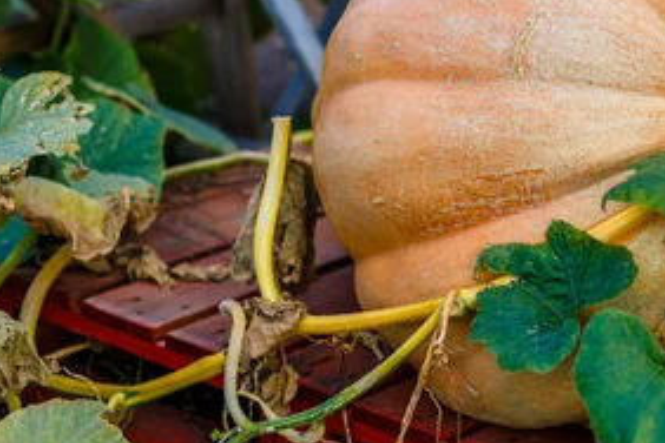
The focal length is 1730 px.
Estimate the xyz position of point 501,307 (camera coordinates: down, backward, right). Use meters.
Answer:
(0.11, -2.23, 0.22)

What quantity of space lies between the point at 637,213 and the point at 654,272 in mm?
84

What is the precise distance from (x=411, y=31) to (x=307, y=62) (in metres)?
1.38

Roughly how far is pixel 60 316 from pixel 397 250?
28.8 inches

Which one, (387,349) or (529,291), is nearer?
(529,291)

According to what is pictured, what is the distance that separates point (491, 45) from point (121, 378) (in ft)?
3.40

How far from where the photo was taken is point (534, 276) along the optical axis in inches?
88.4

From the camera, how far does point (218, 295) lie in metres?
2.92

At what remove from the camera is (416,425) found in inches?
97.2

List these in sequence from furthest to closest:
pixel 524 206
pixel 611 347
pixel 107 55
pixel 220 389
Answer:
pixel 107 55, pixel 220 389, pixel 524 206, pixel 611 347

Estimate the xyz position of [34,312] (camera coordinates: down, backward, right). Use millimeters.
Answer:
(148, -2907, -490)

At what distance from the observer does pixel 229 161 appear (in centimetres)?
334

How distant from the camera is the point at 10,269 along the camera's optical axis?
9.57 feet

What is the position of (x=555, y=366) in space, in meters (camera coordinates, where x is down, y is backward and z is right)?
(0.18, -2.19, 0.28)

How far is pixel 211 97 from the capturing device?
433 centimetres

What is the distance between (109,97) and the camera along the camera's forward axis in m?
3.41

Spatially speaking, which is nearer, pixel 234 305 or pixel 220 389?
pixel 234 305

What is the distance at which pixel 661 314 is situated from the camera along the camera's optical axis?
2307mm

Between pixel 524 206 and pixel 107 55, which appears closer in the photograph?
pixel 524 206

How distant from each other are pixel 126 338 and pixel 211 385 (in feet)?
0.58

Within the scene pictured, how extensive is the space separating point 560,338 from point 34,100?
1020 mm

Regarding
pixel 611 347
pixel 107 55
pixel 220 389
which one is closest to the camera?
pixel 611 347

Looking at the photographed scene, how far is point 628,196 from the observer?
215cm
